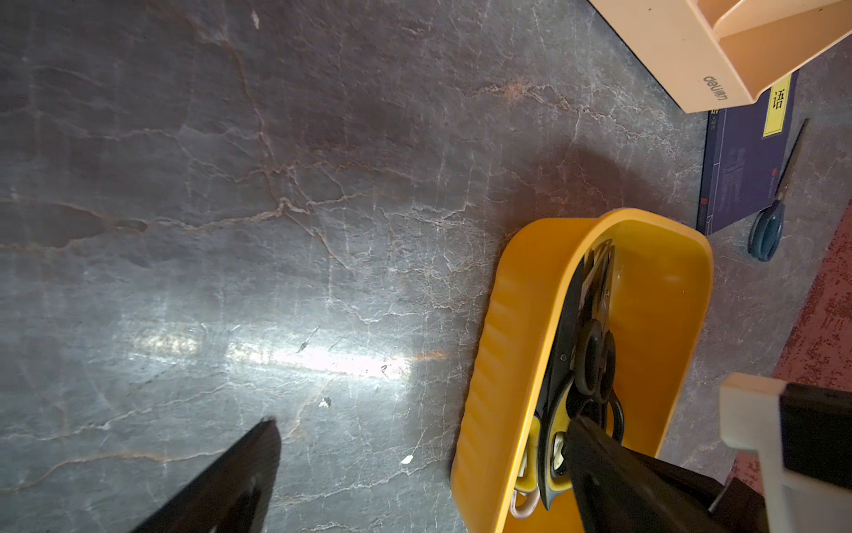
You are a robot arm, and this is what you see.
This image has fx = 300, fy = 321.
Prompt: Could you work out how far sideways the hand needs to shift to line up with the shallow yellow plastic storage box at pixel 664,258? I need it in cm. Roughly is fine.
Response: 18 centimeters right

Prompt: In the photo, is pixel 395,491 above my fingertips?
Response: no

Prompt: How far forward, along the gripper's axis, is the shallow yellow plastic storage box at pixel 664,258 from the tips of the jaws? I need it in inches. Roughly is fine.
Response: 6 inches

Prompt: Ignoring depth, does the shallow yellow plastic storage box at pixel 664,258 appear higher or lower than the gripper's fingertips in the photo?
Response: higher

